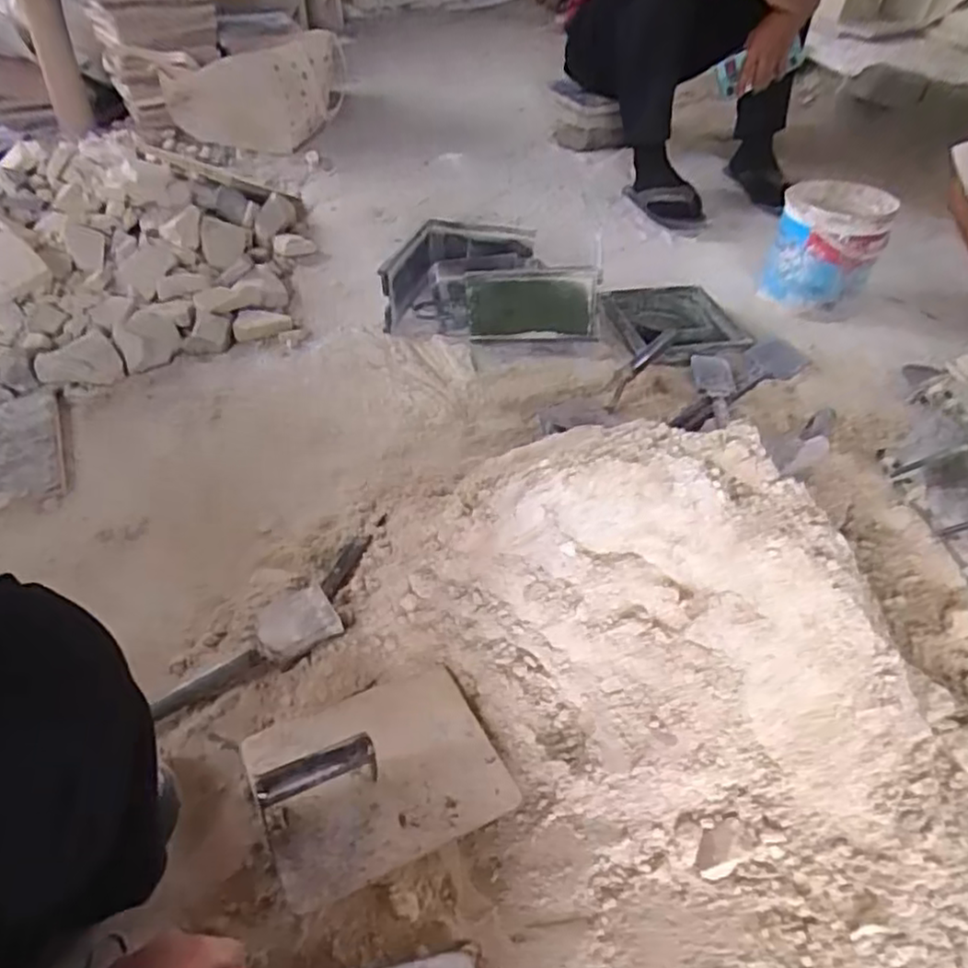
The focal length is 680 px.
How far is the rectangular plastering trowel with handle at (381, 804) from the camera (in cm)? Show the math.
Opposite edges: (263, 832), (485, 730)
Real size ≈ 21.3 cm
Size in the image = √((485 - 263)² + (832 - 730)²) = 244 px
Distance from the camera = focal length · real size / size in the image = 680 · 21.3 / 244 = 59.4 cm
